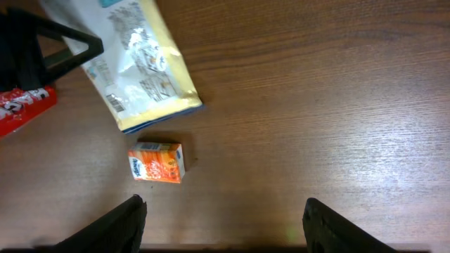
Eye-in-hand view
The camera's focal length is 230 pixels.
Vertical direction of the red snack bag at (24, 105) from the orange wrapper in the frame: up
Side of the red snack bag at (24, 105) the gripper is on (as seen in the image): right
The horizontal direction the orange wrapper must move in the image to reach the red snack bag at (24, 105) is left.
